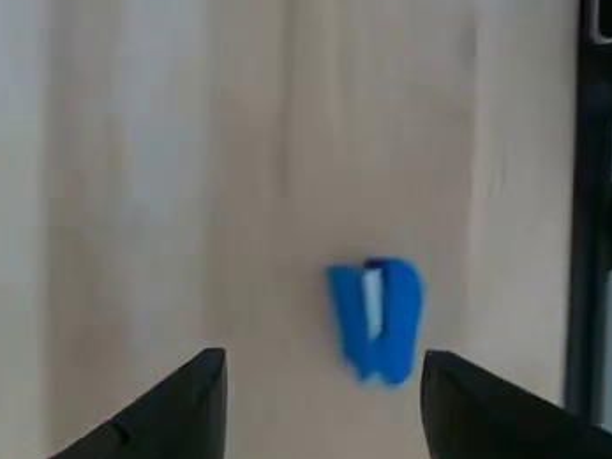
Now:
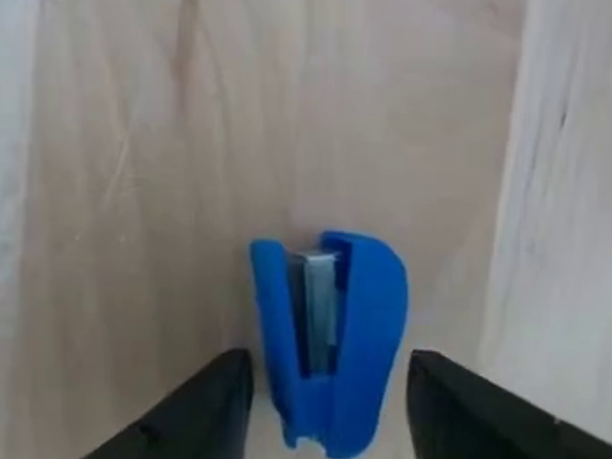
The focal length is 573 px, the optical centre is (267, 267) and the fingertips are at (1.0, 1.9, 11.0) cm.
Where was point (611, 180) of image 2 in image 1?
[538, 209]
